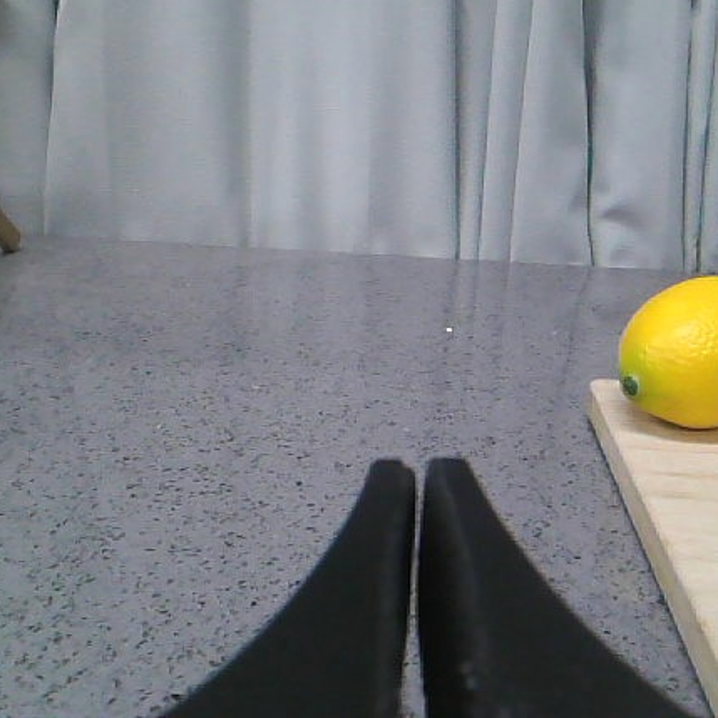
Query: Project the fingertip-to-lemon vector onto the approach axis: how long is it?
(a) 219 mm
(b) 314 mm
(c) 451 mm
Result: (a) 219 mm
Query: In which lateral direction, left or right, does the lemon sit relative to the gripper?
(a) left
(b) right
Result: (b) right
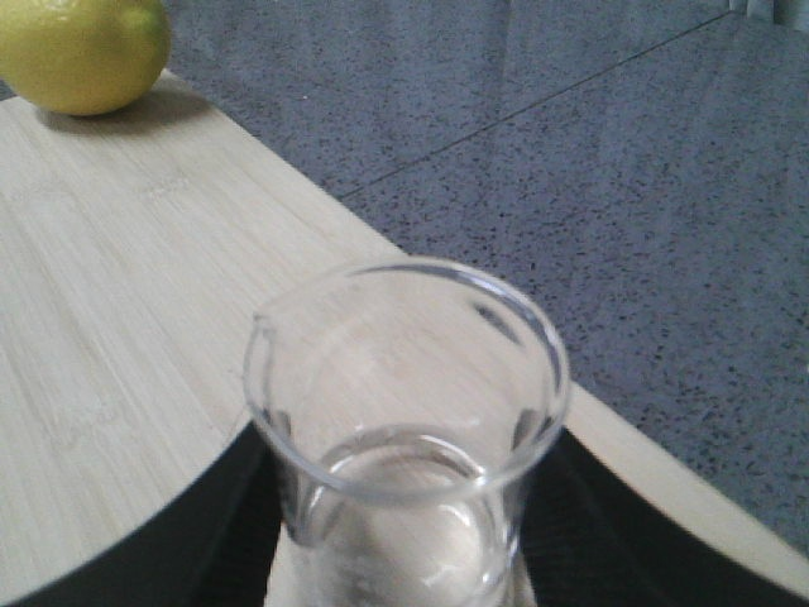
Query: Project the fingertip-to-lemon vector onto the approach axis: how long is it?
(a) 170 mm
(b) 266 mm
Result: (a) 170 mm
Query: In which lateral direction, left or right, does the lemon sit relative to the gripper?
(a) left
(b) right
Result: (a) left
